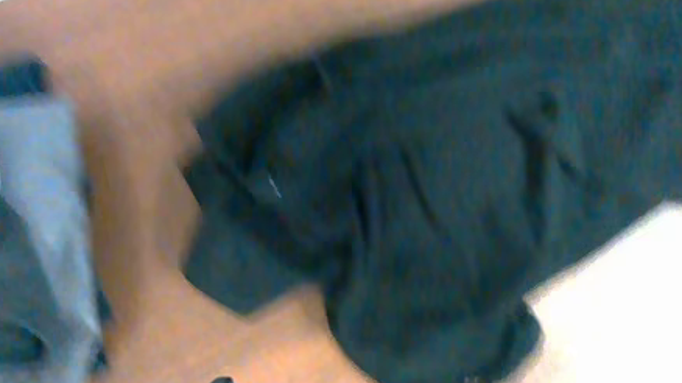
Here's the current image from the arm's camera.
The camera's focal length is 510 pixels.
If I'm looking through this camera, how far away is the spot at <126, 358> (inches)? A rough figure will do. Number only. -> 18
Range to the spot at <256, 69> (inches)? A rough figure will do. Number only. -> 19
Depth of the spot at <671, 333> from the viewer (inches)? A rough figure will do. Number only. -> 17
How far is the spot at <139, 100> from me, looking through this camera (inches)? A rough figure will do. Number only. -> 19
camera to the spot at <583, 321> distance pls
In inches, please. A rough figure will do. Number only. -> 18
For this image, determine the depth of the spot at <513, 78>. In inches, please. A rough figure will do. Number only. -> 18
